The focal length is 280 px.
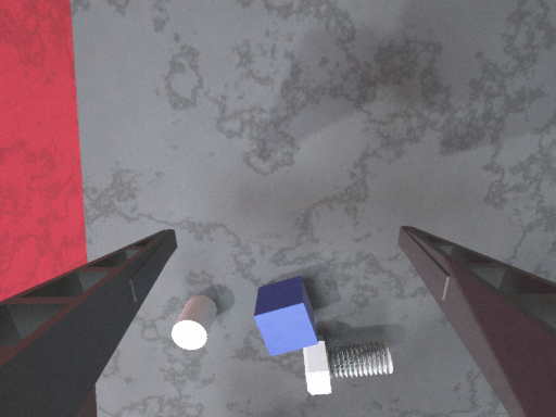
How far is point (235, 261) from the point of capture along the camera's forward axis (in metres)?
0.188

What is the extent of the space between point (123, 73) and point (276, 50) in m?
0.087

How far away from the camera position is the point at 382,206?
0.573 ft

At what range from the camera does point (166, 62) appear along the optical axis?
154 mm

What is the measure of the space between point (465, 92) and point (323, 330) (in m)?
0.175

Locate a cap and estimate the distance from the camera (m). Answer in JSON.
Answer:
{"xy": [194, 323], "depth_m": 0.172}

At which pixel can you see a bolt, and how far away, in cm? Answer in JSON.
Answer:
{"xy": [343, 363], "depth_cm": 18.4}

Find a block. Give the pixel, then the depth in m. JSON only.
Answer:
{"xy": [286, 316], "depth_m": 0.164}

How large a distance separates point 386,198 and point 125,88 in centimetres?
16.7

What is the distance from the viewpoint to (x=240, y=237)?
183 millimetres

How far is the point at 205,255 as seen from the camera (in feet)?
0.616

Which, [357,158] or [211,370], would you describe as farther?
[211,370]

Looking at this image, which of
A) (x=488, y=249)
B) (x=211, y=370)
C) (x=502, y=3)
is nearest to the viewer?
(x=502, y=3)

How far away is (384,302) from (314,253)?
0.062 metres

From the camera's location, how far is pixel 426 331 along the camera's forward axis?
20.1 cm

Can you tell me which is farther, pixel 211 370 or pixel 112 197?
pixel 211 370

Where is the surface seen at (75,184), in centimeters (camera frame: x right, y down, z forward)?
(-45.2, -5.5, 62.3)

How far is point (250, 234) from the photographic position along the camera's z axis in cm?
18.2

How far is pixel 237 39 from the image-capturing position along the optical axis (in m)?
0.150

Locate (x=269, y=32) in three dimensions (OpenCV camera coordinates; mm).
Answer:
(-4, -94, 149)
